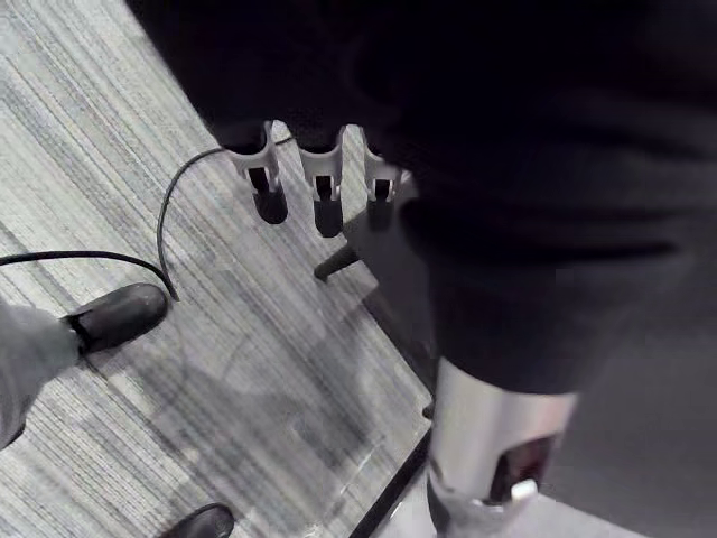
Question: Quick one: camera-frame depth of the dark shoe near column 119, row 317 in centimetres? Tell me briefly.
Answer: Depth: 47.4 centimetres.

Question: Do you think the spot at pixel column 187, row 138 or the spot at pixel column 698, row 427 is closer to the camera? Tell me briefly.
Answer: the spot at pixel column 698, row 427

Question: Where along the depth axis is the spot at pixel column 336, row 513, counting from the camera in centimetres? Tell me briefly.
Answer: About 63.2 centimetres.

